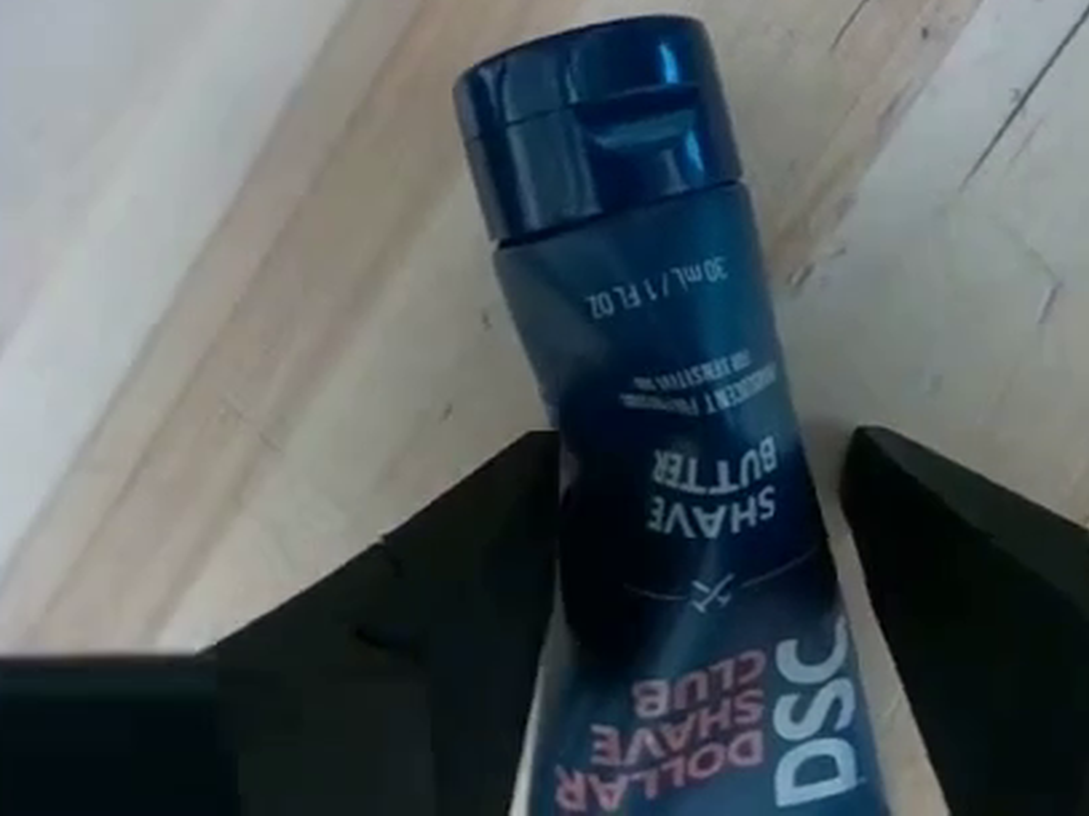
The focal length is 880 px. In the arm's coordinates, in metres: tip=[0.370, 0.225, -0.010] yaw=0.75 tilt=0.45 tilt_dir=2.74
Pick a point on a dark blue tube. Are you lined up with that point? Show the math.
Dark blue tube: pixel (651, 442)
Where the gripper would land: (725, 480)
Offset right in the image ≈ -0.004 m
Offset up in the image ≈ 0.007 m
Image right, in the arm's axes = (cos(yaw), sin(yaw)) = (cos(0.75), sin(0.75)) = (0.732, 0.682)
Image up, in the arm's axes = (-sin(yaw), cos(yaw)) = (-0.682, 0.732)
Move = offset right · image right + offset up · image up = -0.004 · (0.732, 0.682) + 0.007 · (-0.682, 0.732) = (-0.008, 0.002) m
New position = tip + move = (0.370, 0.225) + (-0.008, 0.002) = (0.362, 0.227) m
Length of the move = √((-0.008)² + 0.002²) = 0.008 m
Lined up (within 0.02 m)? 0.008 < 0.02, so yes
